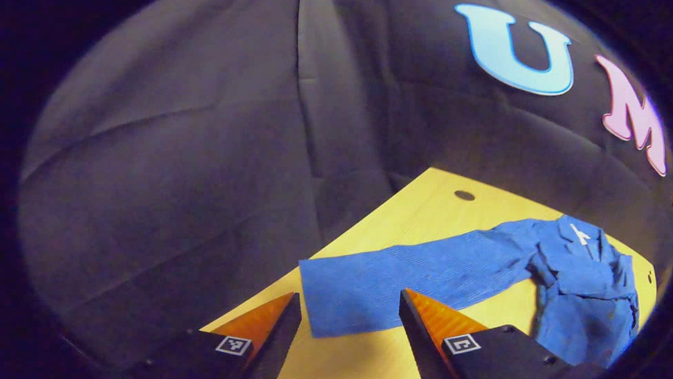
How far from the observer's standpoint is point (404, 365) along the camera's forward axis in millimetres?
152

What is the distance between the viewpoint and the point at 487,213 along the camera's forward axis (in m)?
0.431

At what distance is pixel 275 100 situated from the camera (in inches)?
22.41

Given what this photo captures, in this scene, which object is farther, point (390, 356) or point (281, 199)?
point (281, 199)

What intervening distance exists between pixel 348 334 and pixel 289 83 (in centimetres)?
67.3

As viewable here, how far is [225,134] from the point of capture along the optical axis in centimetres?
51.3

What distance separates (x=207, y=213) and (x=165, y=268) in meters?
0.237

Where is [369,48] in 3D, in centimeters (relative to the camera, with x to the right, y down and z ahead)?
(9.2, -49.9, 55.0)

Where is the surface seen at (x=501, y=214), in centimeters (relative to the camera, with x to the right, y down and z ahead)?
(39.8, 5.5, 42.4)

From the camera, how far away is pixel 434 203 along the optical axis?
473mm

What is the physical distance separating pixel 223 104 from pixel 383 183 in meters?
0.608

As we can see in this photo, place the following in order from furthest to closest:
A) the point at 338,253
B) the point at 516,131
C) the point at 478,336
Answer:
the point at 516,131 → the point at 338,253 → the point at 478,336

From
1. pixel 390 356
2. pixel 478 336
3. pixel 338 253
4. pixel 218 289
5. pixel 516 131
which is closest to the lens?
pixel 478 336

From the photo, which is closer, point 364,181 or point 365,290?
point 365,290

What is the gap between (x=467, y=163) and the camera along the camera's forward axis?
566mm

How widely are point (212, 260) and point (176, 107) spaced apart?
1.641ft

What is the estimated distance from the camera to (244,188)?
0.589 meters

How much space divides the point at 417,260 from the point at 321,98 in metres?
0.564

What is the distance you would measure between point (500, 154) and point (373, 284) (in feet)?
1.715

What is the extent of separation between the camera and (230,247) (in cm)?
59.9

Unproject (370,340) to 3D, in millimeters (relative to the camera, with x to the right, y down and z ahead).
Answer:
(36, 187, 188)

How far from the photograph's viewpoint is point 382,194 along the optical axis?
0.826 metres
